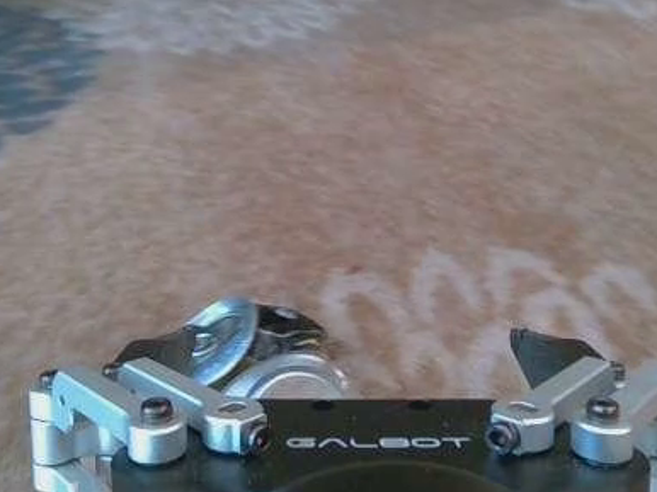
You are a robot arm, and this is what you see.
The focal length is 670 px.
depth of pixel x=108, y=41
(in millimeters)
Approximately 594mm
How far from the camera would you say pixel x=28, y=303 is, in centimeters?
Approximately 34.7cm
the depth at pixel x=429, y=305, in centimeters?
Approximately 33.9cm
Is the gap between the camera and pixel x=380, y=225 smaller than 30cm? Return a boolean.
False
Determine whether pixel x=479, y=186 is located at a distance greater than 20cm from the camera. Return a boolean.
True
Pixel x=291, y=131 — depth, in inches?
Approximately 18.4in
